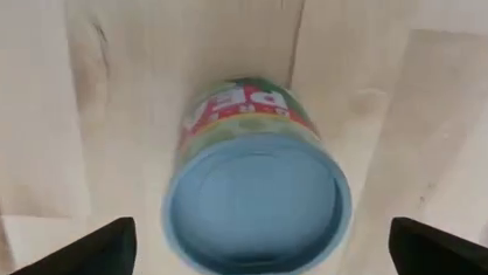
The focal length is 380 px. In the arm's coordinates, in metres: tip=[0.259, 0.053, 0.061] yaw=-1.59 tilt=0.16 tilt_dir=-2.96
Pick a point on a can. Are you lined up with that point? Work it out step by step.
Can: pixel (257, 206)
Where the gripper would land: (262, 191)
Gap right in the picture ≈ -0.001 m
Gap up in the picture ≈ -0.006 m
Picture right, in the arm's axes = (cos(yaw), sin(yaw)) = (cos(-1.59), sin(-1.59)) = (-0.019, -1.000)
Picture up, in the arm's axes = (-sin(yaw), cos(yaw)) = (1.000, -0.019)
Move = gap right × picture right + gap up × picture up = -0.001 × (-0.019, -1.000) + (-0.006) × (1.000, -0.019) = (-0.006, 0.001) m
Target = tip + move = (0.259, 0.053) + (-0.006, 0.001) = (0.253, 0.054) m
Distance to move = √((-0.006)² + 0.001²) = 0.006 m
Lined up (within 0.02 m)? 0.006 < 0.02, so yes
